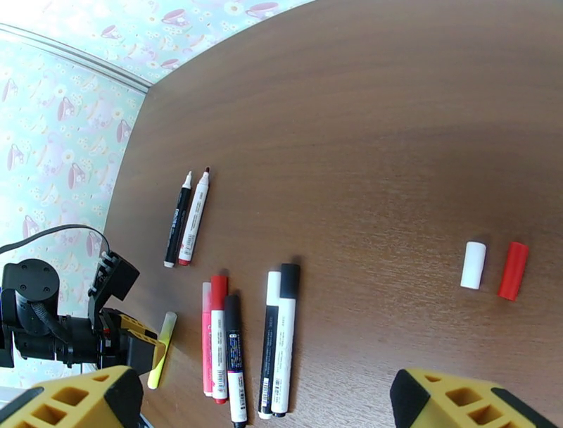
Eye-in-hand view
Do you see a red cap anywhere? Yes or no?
yes
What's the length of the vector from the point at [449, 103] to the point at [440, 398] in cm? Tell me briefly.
Around 24 cm, point to point.
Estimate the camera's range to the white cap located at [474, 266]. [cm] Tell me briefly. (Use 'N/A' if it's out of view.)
Depth: 16 cm.
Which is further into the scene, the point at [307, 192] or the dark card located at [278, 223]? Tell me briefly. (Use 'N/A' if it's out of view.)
N/A
